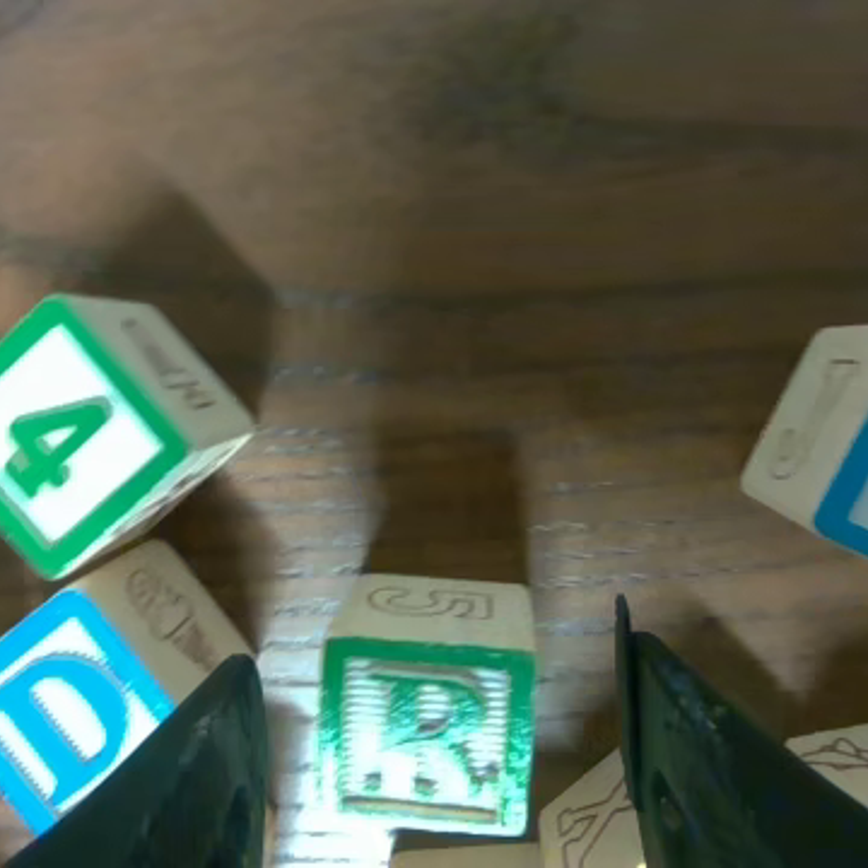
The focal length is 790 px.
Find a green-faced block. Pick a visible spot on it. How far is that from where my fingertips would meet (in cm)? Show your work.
Where the fingertips would meet: pixel (420, 718), depth ≈ 9.5 cm
Green-faced block: pixel (425, 726), depth ≈ 10.8 cm
Ahead = object depth − fingertip depth = 10.8 − 9.5 = 1.3 cm
Right of the fingertips ≈ 0.1 cm
Down from the fingertips ≈ 0.6 cm
Straight-line distance = √(ahead² + right² + down²) = √(1.3² + 0.1² + 0.6²) = 1.4 cm
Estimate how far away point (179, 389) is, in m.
0.12
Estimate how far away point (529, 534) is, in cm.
13.5
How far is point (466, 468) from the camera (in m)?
0.14
